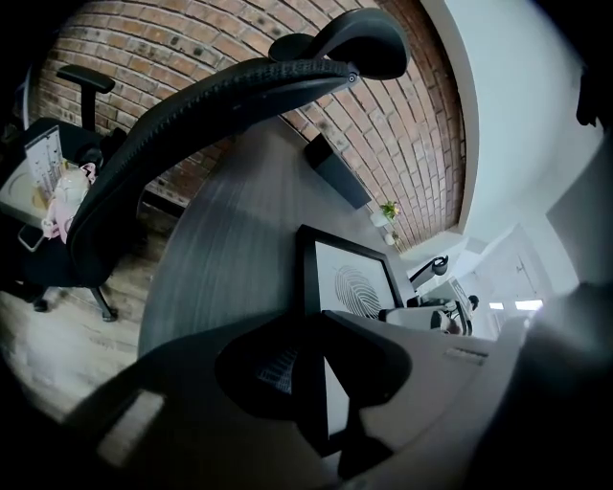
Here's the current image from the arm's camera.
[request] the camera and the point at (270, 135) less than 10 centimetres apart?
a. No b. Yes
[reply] a. No
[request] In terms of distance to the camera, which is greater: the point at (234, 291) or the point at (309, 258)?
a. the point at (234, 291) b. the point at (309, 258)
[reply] b. the point at (309, 258)
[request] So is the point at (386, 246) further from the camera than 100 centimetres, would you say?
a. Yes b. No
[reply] b. No
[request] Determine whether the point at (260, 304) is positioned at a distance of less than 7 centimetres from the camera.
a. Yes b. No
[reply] b. No
